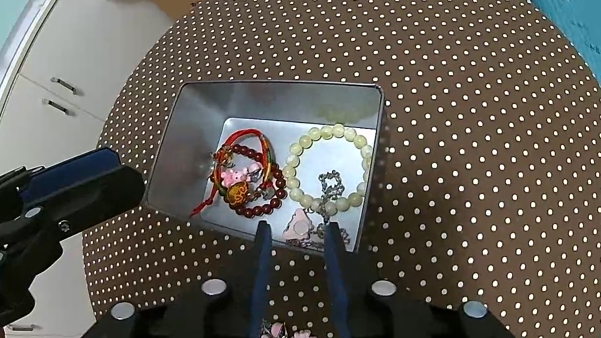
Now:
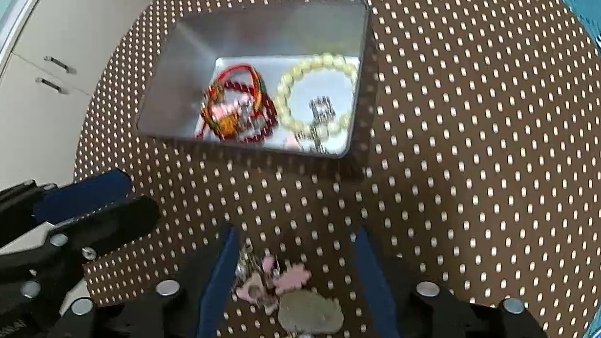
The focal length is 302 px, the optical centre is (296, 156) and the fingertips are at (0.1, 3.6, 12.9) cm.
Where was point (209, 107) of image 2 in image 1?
[218, 171]
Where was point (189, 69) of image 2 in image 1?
[197, 132]
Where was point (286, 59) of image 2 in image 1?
[295, 125]
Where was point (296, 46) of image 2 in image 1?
[306, 113]
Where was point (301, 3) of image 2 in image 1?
[312, 80]
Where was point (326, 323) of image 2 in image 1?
out of view
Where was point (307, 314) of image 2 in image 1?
out of view
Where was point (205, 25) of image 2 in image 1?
[213, 89]
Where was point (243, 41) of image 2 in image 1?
[252, 103]
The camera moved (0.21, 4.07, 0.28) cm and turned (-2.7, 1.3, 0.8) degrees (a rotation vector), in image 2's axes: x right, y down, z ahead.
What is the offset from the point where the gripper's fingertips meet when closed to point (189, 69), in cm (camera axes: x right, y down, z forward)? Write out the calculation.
Same point in image 1: (197, 132)
Lens distortion: too large to triangulate
Depth by eye ≈ 21.7 cm
Right of the camera ≈ -8.3 cm
Down from the camera ≈ -6.8 cm
Offset = (right, down, depth) − fingertips = (-8.3, -6.8, 21.7) − (0.1, 3.6, 12.9) = (-8.4, -10.4, 8.8) cm
Is that point where the fingertips would close? no
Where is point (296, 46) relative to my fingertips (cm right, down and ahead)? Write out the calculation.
Same point in image 1: (306, 113)
Lens distortion: too large to triangulate
Depth by eye ≈ 20.9 cm
Right of the camera ≈ 0.0 cm
Down from the camera ≈ -8.0 cm
Offset = (right, down, depth) − fingertips = (0.0, -8.0, 20.9) − (0.1, 3.6, 12.9) = (-0.1, -11.6, 8.0) cm
Is that point where the fingertips would close? no
